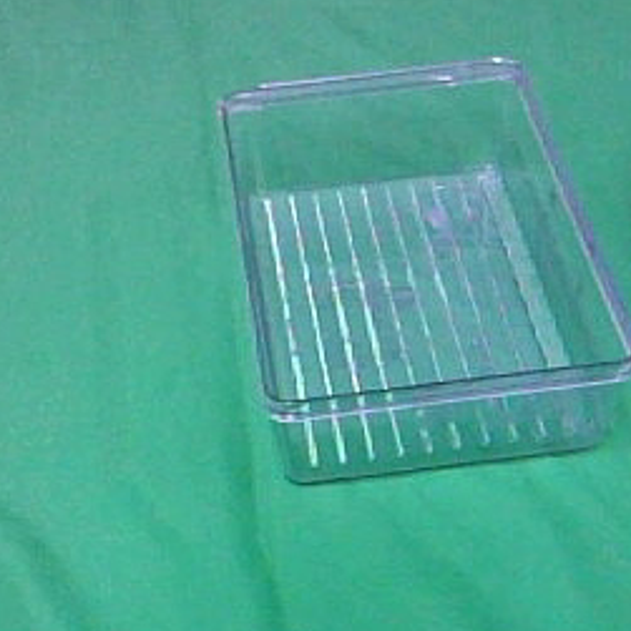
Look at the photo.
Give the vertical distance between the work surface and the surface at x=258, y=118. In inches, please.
1.3 inches

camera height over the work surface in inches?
14.0 inches

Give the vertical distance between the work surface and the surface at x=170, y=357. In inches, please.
0.0 inches

